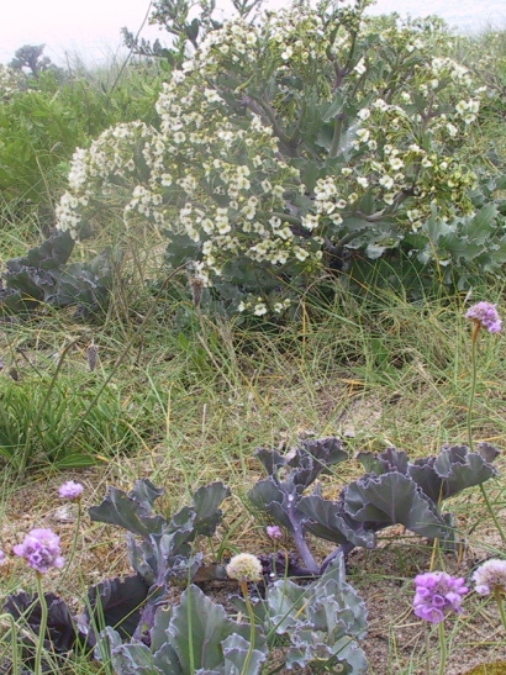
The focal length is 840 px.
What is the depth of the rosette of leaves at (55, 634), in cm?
168.6
